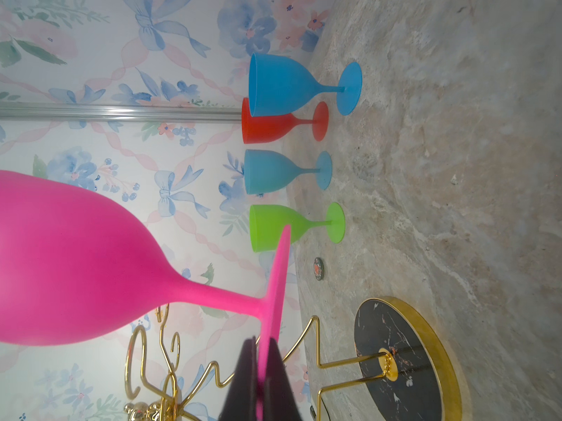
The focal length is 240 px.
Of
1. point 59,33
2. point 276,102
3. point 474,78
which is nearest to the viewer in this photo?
point 474,78

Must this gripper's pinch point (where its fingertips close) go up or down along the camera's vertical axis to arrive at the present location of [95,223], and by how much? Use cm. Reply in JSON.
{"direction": "up", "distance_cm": 4.6}

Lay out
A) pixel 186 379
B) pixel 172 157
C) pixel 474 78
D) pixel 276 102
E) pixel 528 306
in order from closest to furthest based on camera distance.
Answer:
pixel 528 306, pixel 474 78, pixel 276 102, pixel 186 379, pixel 172 157

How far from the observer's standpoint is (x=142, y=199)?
2.258ft

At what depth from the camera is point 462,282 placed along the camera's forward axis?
24.6cm

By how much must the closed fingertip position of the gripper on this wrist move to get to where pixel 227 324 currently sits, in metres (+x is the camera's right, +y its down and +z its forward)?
(-0.150, 0.258, 0.574)

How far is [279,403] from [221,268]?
674mm

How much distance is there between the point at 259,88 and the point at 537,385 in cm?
39.3

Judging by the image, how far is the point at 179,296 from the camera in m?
0.11

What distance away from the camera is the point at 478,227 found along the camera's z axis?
0.23 metres

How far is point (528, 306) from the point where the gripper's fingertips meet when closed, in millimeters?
225

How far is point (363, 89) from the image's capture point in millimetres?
377

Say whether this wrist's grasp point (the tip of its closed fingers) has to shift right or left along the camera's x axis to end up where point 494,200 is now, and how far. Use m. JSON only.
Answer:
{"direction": "right", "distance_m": 0.188}

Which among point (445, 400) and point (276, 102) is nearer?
point (445, 400)

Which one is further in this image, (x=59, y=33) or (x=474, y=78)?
(x=59, y=33)

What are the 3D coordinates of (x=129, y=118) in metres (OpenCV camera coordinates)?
(-0.485, -0.275, 0.712)

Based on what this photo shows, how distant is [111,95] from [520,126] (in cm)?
86.3

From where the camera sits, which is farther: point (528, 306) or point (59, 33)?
point (59, 33)

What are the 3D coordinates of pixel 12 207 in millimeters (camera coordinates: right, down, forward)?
(-114, -1, 89)

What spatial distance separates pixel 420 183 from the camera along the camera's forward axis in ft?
0.94

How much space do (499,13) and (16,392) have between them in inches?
41.18

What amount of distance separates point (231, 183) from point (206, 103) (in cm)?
25.5

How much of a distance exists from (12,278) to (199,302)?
73 millimetres

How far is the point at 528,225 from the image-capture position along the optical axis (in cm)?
19.8

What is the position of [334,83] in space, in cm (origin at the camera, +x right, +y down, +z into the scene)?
(9.8, -22.5, 46.2)

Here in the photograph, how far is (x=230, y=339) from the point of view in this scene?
0.66m

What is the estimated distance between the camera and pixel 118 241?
0.335ft
